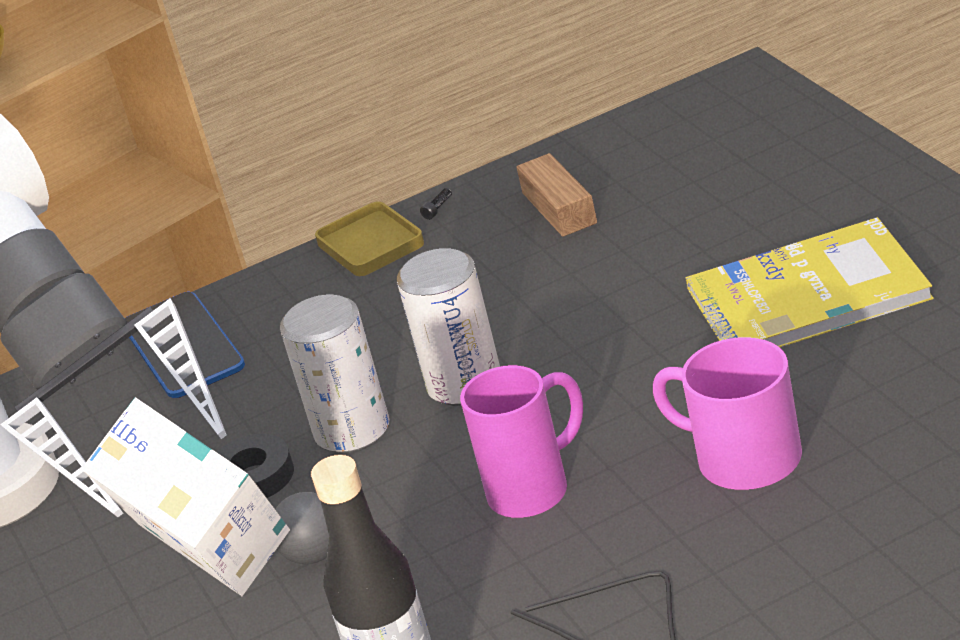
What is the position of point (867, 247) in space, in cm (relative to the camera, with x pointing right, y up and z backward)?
(33.6, 6.3, -197.2)

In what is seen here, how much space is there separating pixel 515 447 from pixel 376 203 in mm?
526

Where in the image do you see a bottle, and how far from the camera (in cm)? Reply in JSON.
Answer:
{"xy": [363, 563], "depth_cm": 151.9}

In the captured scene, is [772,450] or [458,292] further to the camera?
[458,292]

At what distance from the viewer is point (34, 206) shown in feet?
5.54

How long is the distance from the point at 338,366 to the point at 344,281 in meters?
0.29

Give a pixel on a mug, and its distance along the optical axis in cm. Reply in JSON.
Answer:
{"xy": [742, 426], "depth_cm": 172.4}

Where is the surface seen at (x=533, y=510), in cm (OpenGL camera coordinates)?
(4.2, -15.0, -178.5)

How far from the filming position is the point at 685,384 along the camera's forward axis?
1741mm

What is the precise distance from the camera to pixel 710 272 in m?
1.99

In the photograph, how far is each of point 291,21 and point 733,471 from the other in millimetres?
3041

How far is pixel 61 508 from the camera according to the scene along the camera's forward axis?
6.320 feet

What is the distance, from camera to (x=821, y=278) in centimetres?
194.8

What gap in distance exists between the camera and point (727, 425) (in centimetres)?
172.6

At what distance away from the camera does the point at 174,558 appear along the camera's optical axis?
1.84 m

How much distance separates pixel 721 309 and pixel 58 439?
60.8 centimetres

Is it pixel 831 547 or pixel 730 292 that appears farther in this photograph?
pixel 730 292

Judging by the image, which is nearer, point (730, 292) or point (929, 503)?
point (929, 503)

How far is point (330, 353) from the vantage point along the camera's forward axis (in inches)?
72.68
